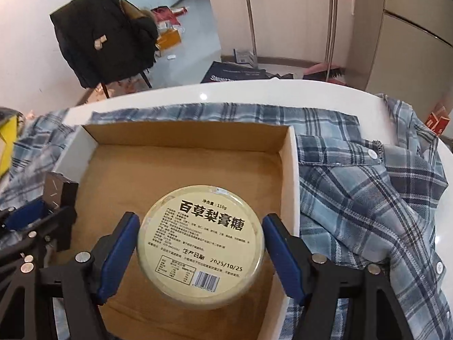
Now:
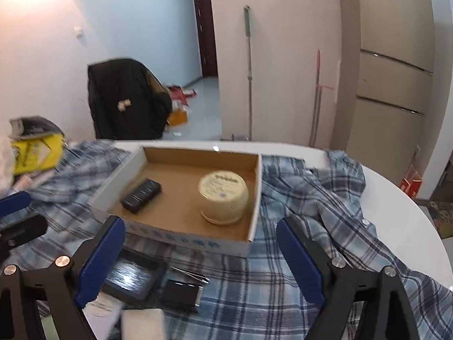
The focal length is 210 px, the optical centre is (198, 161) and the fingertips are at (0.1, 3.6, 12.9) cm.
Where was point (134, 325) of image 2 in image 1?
out of view
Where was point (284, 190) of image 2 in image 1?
[335, 200]
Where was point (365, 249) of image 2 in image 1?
[425, 323]
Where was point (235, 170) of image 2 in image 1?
[243, 152]
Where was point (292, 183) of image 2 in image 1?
[348, 183]
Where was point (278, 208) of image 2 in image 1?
[322, 244]
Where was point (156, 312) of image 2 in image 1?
out of view
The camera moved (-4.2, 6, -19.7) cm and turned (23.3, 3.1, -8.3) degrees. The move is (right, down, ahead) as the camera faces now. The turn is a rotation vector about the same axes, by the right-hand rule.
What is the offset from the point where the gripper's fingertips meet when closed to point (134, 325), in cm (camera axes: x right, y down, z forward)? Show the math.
Match in image 1: out of view, so can't triangulate
Estimated depth ≈ 16.0 cm
Right of the camera ≈ -6.7 cm
Down from the camera ≈ 17.1 cm
Offset = (right, down, depth) - fingertips = (-6.7, 17.1, 16.0) - (0.1, 3.6, 12.9) = (-6.8, 13.5, 3.1) cm
Would the fingertips close on that exact spot? no
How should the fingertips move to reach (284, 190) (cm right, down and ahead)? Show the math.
Match in image 1: (335, 200)
Lens distortion: noticeable, but triangulation still works here
Without the rotation = (335, 200) rotated by (-23.3, -3.1, 8.3) degrees = (330, 322)
Parallax in y = 322 - 190 = 132 px
Pixels from centre = 322 - 161 = 161 px
Depth = (focal length · move down - pixels from centre · move ahead) / parallax = (210 · 6 - 161 · (-19.7)) / 132 = (1260 - (-3171.7)) / 132 = 4431.7 / 132 = 33.6 cm
Right of the camera ≈ 14.8 cm
Down from the camera ≈ 5.0 cm
Offset = (right, down, depth) - fingertips = (14.8, 5.0, 33.6) - (0.1, 3.6, 12.9) = (14.7, 1.4, 20.7) cm
Would the fingertips close on that exact spot? no
